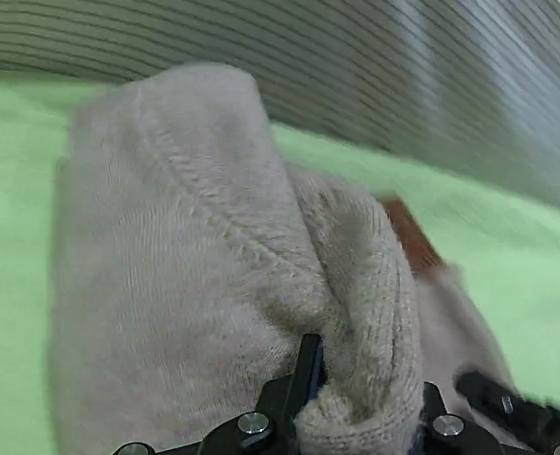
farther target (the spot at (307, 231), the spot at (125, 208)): the spot at (125, 208)
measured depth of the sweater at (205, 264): 0.150 m
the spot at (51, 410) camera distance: 0.153 m
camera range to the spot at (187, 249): 0.155 m
